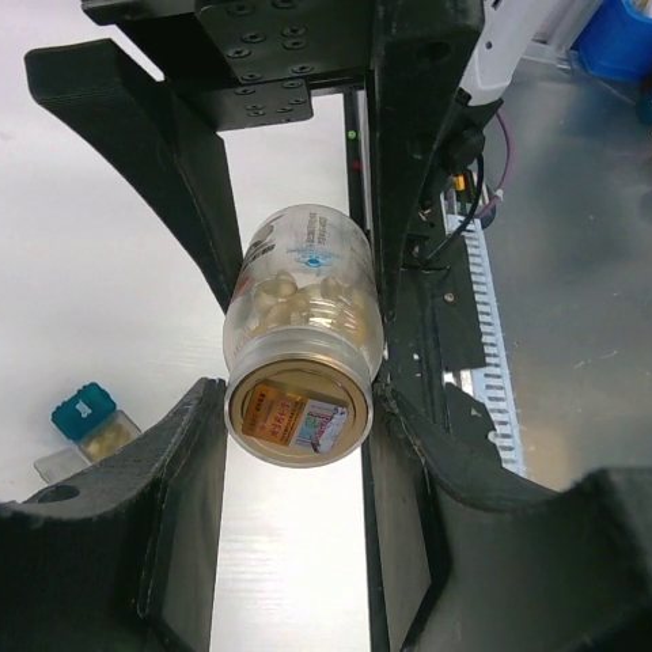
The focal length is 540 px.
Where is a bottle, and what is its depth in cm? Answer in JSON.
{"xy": [302, 333], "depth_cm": 13.7}
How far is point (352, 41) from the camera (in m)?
0.139
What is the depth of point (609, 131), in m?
0.679
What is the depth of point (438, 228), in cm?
54.1
